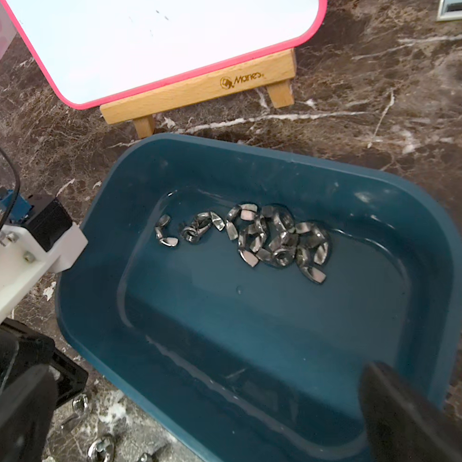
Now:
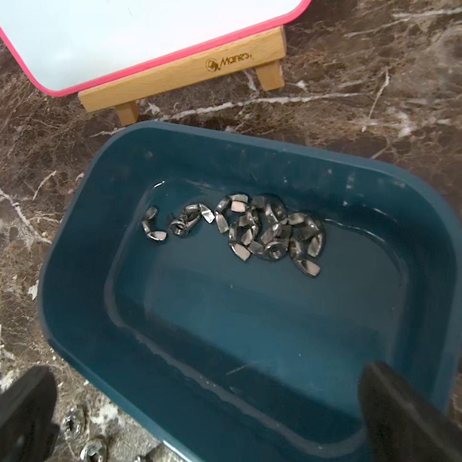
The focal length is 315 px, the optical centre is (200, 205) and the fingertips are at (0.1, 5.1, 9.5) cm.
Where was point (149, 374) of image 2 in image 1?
[160, 373]
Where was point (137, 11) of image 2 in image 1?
[158, 32]
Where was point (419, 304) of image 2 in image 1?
[421, 312]
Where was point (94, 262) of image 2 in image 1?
[108, 265]
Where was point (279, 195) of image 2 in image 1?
[287, 205]
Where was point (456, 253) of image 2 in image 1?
[454, 263]
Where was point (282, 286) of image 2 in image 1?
[288, 292]
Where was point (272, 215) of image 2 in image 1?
[280, 224]
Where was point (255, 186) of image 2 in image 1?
[264, 196]
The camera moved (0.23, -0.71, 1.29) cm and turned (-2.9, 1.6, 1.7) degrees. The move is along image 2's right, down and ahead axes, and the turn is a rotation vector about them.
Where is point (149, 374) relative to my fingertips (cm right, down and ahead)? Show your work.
Same point in image 1: (160, 373)
Lens distortion: small
With the camera's turn undone = (160, 373) rotated by (2.9, -1.6, -1.7) degrees = (157, 355)
Disparity in y = 355 − 374 = -19 px
Pixels from centre = 355 − 205 = 150 px
Depth = (focal length × move down − pixels from centre × move ahead) / disparity = (315 × (-0.71) − 150 × 1.29) / (-19) = (-223.65 − 193.5) / (-19) = -417.15 / (-19) = 22.0 cm
Right of the camera ≈ -3.6 cm
Down from the camera ≈ 11.0 cm
From the fingertips = (right, down, depth) − fingertips = (-3.6, 11.0, 22.0) − (0.1, 5.1, 9.5) = (-3.7, 5.9, 12.5) cm
Between the fingers? no
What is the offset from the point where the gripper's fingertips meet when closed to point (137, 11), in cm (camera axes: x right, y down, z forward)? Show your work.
Same point in image 1: (158, 32)
Lens distortion: small
With the camera's turn undone = (158, 32) rotated by (2.9, -1.6, -1.7) degrees = (142, 11)
Disparity in x = 142 − 137 = 5 px, too small to triangulate
Depth by eye ≈ 25.5 cm
Right of the camera ≈ -5.1 cm
Down from the camera ≈ -14.7 cm
From the fingertips = (right, down, depth) − fingertips = (-5.1, -14.7, 25.5) − (0.1, 5.1, 9.5) = (-5.2, -19.8, 16.0) cm
Between the fingers? no
